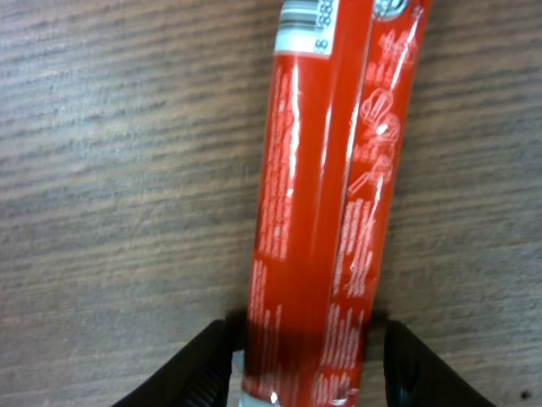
Aiming the tool tip at the black-and-white barcode located at (x=306, y=26) without moving forward requires 0 mm right and 73 mm up.
Measured from the camera, the black-and-white barcode located at (x=306, y=26) is 69 mm away.
In the wrist camera frame, the gripper points at the long red glossy plastic packet located at (x=349, y=40) by going up.
